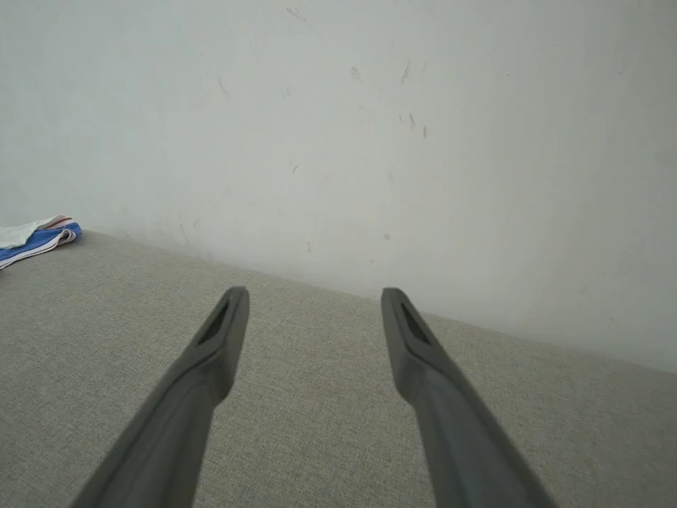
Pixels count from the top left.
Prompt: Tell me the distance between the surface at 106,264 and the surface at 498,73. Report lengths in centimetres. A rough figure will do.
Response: The distance separating the surface at 106,264 and the surface at 498,73 is roughly 54 cm.

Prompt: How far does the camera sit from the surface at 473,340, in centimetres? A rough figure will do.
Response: Measured from the camera, the surface at 473,340 is 39 cm away.

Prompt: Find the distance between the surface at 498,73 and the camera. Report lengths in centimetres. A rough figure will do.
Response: The depth of the surface at 498,73 is 40 cm.

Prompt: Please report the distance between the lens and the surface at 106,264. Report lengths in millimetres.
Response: The estimated depth of the surface at 106,264 from the camera is 448 mm.

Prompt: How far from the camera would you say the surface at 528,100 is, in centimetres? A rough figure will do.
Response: Looking through the camera, the surface at 528,100 is about 40 cm away.

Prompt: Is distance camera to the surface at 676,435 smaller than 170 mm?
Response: No

